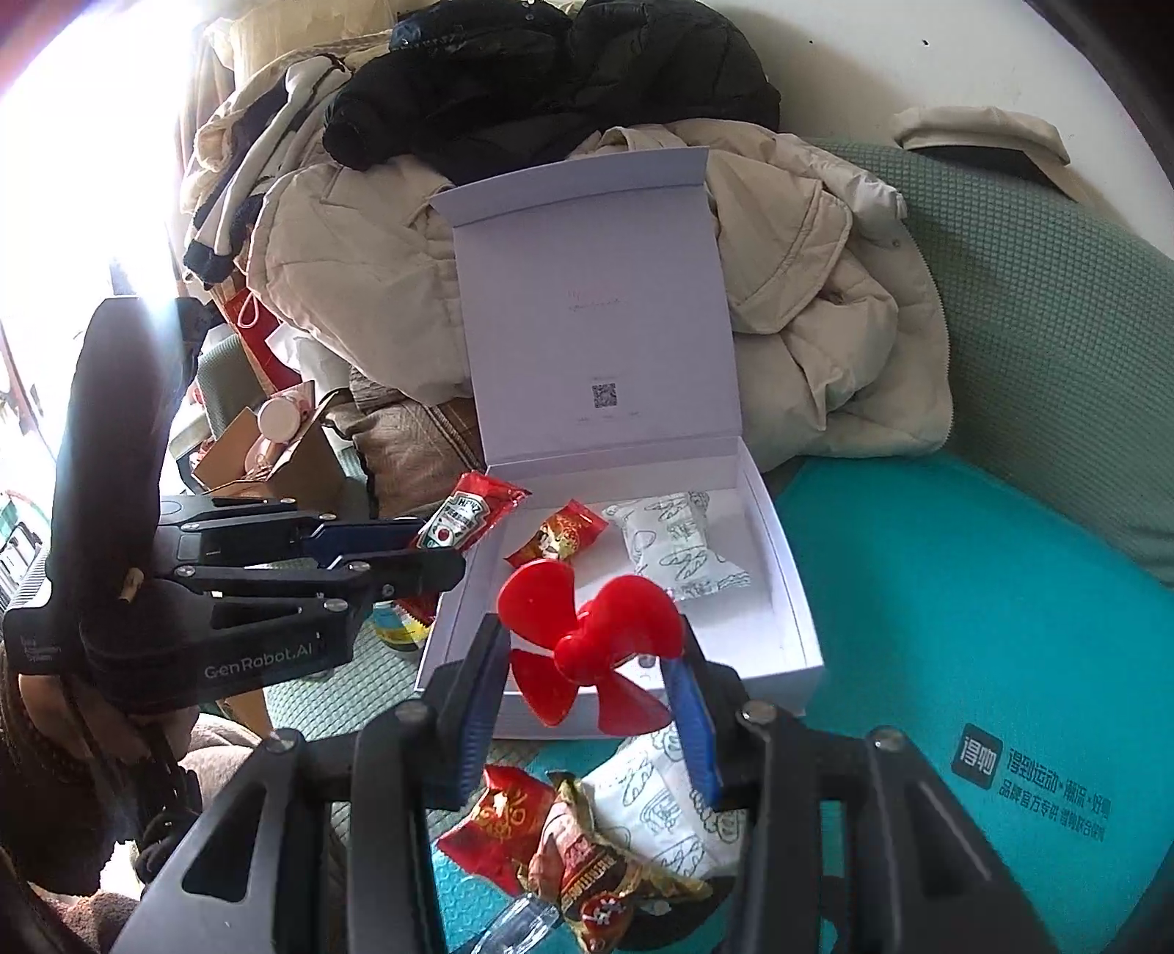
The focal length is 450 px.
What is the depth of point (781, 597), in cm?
27.1
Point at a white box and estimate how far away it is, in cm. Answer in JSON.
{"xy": [588, 266], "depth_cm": 33.7}
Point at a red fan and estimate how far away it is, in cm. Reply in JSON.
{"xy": [629, 617], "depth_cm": 10.3}
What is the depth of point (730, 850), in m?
0.15
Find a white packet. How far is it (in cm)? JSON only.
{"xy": [666, 541], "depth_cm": 29.8}
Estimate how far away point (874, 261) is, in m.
0.34
